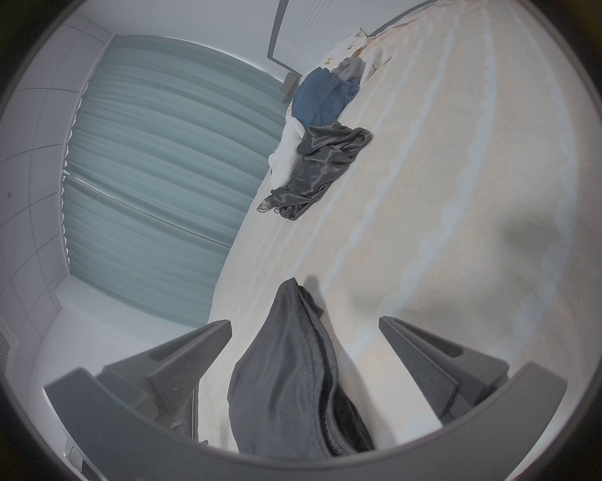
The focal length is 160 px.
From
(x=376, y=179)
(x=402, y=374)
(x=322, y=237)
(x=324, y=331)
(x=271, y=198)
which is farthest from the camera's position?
(x=271, y=198)

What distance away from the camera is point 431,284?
87 millimetres

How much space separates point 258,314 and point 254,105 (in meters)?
1.63

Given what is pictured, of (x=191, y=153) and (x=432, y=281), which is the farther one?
(x=191, y=153)

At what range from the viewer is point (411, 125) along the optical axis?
0.14m

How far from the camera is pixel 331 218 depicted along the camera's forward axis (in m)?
0.22

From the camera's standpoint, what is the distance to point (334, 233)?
20.0 centimetres

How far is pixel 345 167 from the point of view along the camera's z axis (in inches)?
8.80

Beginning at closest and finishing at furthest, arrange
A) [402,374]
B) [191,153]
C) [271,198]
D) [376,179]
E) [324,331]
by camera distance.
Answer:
[402,374]
[324,331]
[376,179]
[271,198]
[191,153]

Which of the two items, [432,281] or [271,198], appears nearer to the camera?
[432,281]

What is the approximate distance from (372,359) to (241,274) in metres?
0.56

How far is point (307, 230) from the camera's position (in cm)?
26.3

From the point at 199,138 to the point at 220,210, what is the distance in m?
0.71

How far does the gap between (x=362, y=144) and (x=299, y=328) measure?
0.807 ft

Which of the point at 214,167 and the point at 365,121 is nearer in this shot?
the point at 365,121

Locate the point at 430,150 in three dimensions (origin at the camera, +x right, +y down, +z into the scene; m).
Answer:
(0.120, -0.084, 0.113)

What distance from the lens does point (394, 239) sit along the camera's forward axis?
0.409ft

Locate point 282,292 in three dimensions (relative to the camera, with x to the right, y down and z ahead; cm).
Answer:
(-2.3, 6.3, 19.2)

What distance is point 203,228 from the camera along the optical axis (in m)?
1.53

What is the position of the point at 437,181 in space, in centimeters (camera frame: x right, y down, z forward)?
(11.0, -4.8, 10.3)

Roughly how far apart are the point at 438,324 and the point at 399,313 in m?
0.03

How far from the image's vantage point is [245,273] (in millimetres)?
530

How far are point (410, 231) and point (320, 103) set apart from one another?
0.36 metres
